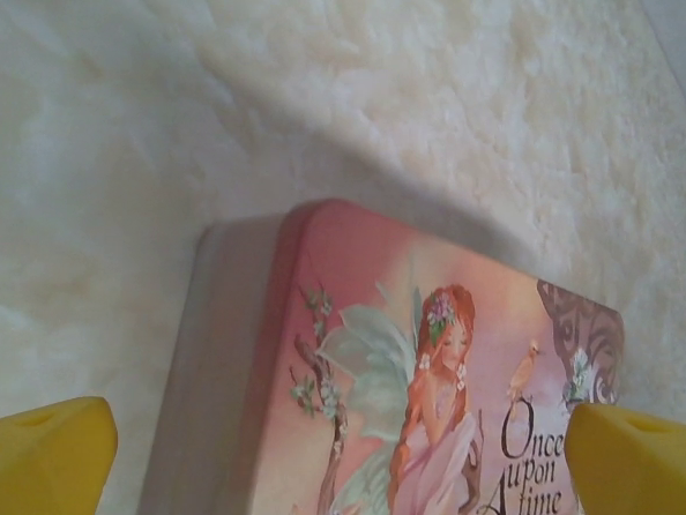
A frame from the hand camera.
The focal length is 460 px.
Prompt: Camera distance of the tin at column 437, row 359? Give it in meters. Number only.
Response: 0.168

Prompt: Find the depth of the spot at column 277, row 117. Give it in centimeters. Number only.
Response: 22.3

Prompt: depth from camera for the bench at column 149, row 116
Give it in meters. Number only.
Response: 0.185

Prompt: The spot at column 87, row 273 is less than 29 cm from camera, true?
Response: yes

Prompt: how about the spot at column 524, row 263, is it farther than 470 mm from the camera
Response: no

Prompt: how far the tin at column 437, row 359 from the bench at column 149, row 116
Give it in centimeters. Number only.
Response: 15.0

